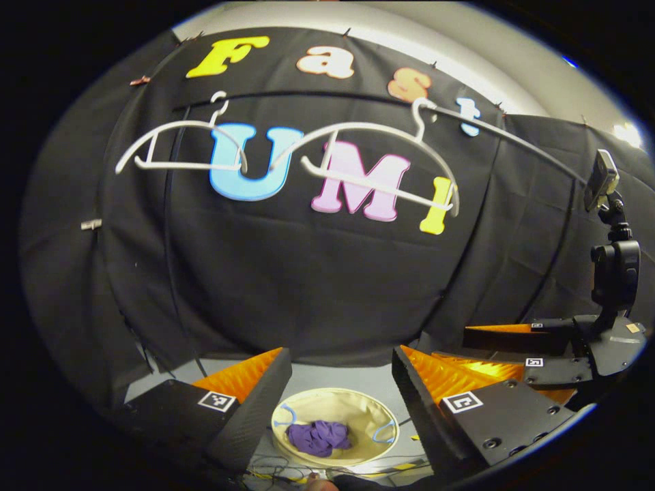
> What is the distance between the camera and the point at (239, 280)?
Around 71.0cm.
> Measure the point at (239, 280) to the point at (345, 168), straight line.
Around 55.5cm.
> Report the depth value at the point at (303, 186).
Around 64.5cm.
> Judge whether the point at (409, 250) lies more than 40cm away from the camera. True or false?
True.
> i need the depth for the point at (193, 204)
Around 60.2cm.
